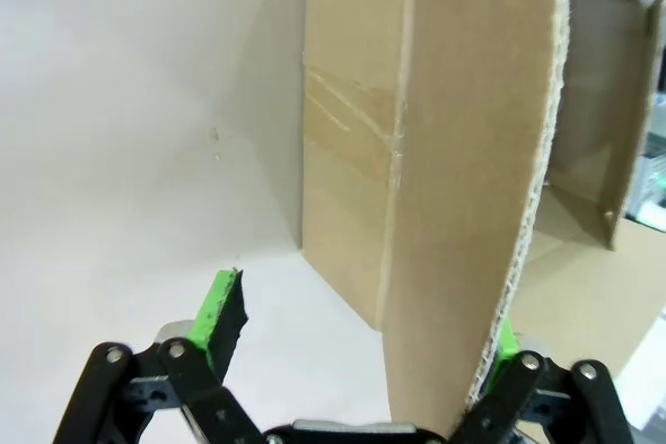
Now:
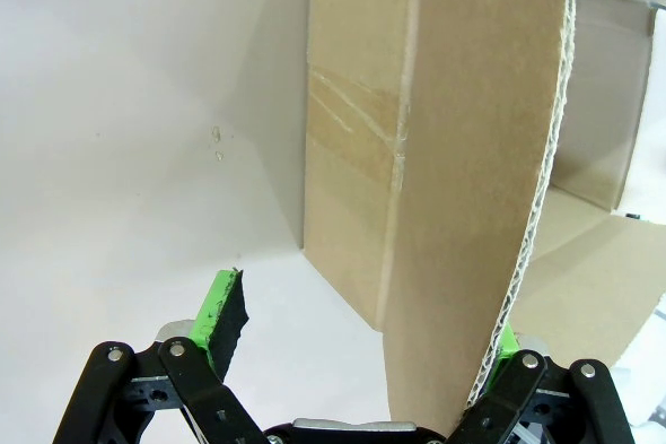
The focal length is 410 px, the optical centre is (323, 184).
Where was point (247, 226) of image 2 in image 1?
[245, 226]
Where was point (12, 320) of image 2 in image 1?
[12, 320]
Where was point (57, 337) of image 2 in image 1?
[56, 337]
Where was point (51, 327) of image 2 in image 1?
[50, 327]
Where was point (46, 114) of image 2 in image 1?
[44, 115]
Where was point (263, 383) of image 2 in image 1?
[262, 383]
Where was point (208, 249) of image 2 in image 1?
[206, 249]
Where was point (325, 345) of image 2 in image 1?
[324, 344]
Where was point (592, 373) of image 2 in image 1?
on the gripper
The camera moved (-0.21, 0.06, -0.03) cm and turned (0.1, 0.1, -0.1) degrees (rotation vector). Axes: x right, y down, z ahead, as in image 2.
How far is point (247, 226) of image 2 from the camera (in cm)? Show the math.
In image 1: (245, 226)
Lens distortion: small
Corrected for the turn = (245, 226) rotated by (-0.1, -0.1, 0.1) degrees = (244, 227)
Shift in x = 244 - 247 = -3 px, too small to triangulate
Depth: about 28.2 cm
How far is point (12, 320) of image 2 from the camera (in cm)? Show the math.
In image 1: (12, 320)
Lens distortion: too large to triangulate
Depth: about 21.0 cm
